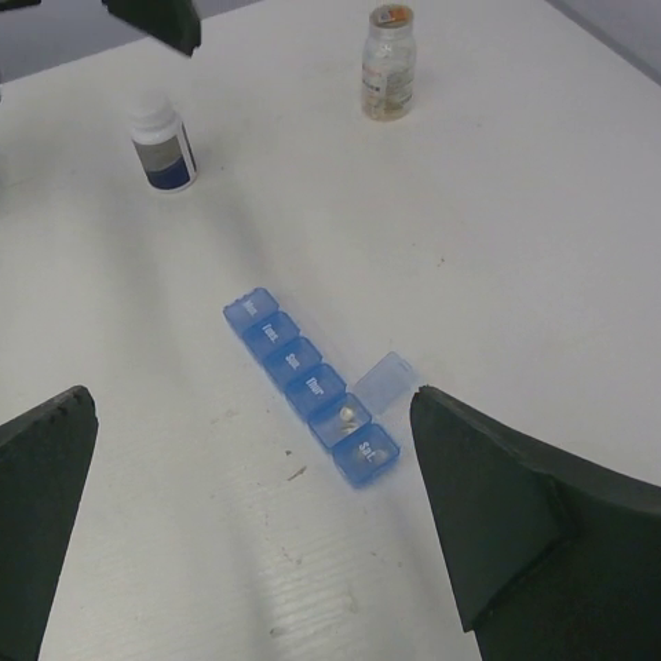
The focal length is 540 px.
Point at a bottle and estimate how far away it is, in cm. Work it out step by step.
Location: (390, 47)
Endpoints: (362, 62), (415, 62)
Span in pixels = 415 − 362 = 53 px
Physical span ≈ 4.9 cm
Depth = focal length × physical span / span in pixels = 540 × 4.9 / 53 = 49.9 cm
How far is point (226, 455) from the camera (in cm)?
38.3
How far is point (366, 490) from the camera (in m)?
0.356
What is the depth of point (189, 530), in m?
0.358
